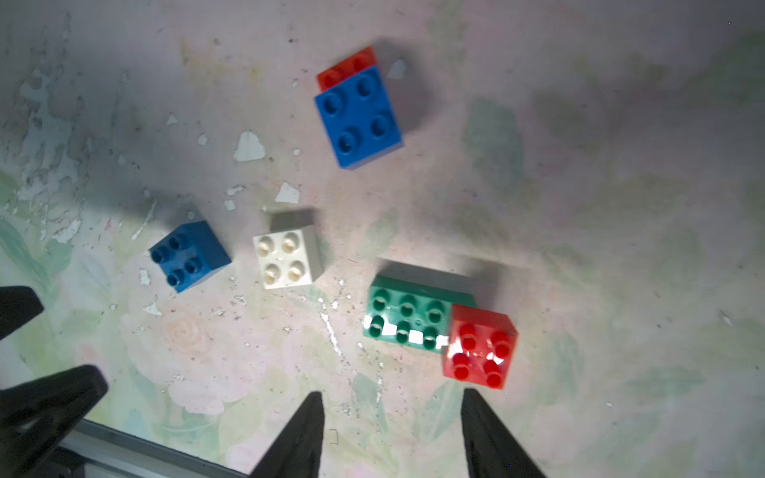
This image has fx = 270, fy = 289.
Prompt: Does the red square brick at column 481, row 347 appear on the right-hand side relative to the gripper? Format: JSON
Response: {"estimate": true}

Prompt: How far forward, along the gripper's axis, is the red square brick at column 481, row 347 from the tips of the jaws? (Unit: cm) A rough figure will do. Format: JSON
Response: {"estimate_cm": 4}

